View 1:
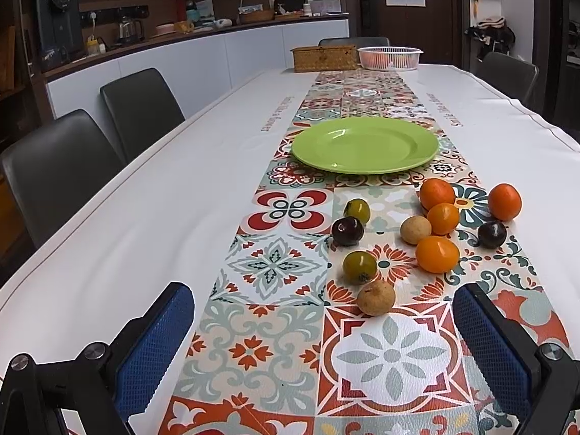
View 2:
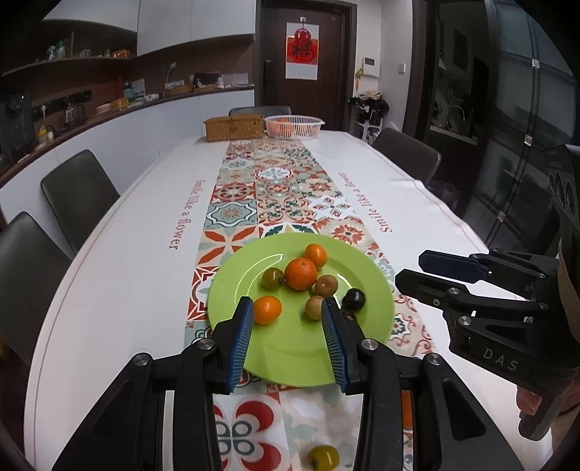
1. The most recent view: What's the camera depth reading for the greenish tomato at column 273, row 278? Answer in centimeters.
Maybe 26 cm.
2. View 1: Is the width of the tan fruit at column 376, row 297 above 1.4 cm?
Yep
